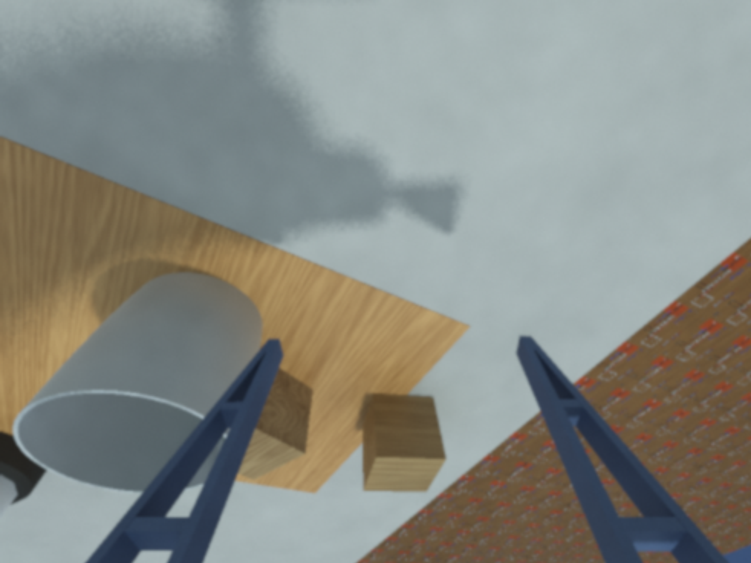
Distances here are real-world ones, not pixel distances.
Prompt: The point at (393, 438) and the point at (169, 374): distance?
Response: 151 mm

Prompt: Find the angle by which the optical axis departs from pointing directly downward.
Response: 37 degrees

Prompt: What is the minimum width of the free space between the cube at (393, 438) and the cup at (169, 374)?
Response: 90 mm

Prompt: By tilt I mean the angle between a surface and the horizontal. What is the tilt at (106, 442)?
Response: 89 degrees

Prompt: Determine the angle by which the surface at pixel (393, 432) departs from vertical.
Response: 0 degrees

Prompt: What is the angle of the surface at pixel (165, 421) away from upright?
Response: 3 degrees

